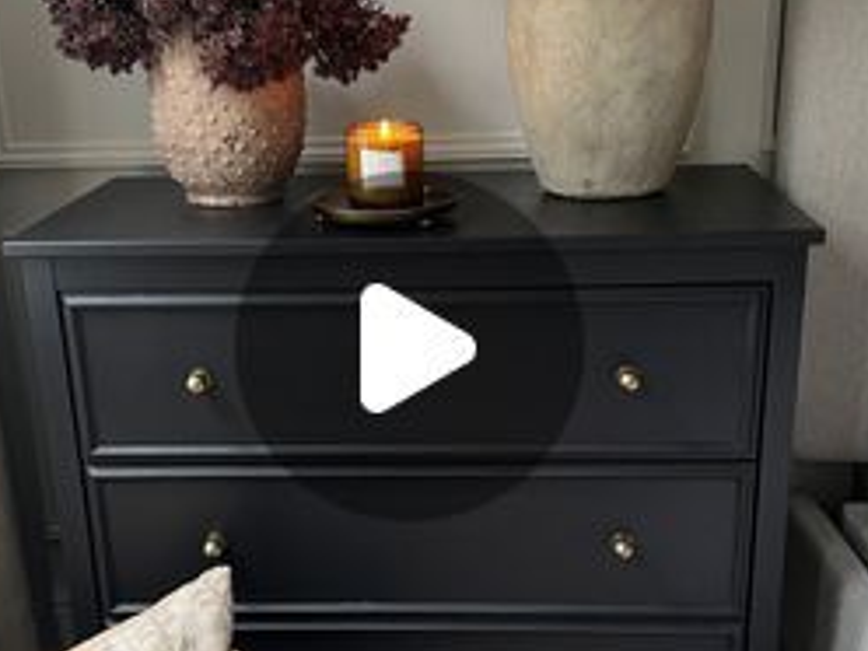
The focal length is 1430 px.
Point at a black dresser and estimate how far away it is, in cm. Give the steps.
Location: (456, 491)
Endpoints: (29, 365), (778, 540)
Size in pixels = sqrt((778 - 29)^2 + (540 - 365)^2) = 769 px
Actual size: about 108.1 cm
Distance from the camera = focal length * actual size / size in pixels = 1430 * 108.1 / 769 = 201.0 cm
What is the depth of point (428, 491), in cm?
202.9
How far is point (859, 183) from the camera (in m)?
2.268
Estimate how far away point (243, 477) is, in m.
2.026
